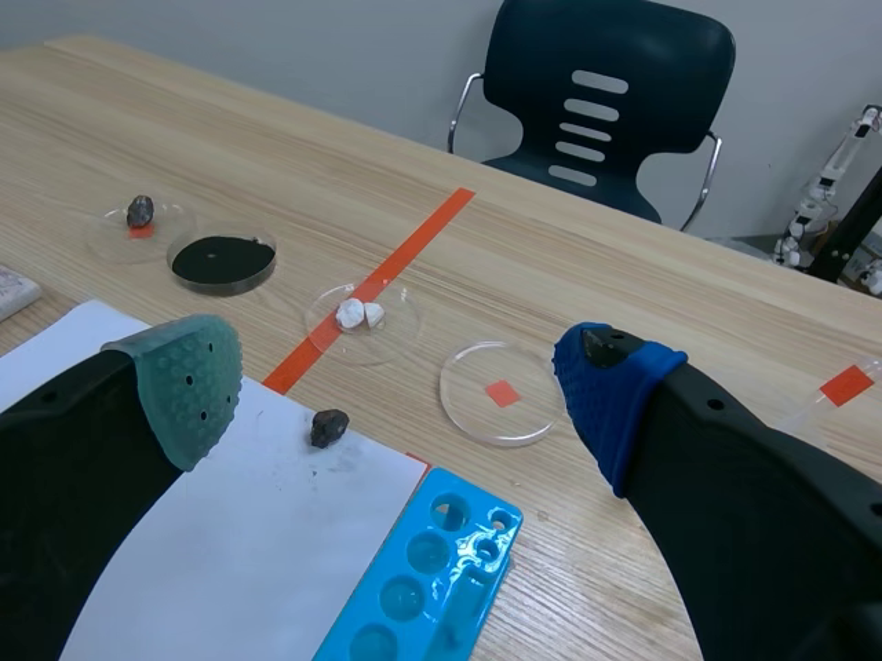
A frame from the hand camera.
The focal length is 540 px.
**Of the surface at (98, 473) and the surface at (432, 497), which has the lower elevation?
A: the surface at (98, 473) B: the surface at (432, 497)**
B

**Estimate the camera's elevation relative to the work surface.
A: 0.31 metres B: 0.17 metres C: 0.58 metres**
A

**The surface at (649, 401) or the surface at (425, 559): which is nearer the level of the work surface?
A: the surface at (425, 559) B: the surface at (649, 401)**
A

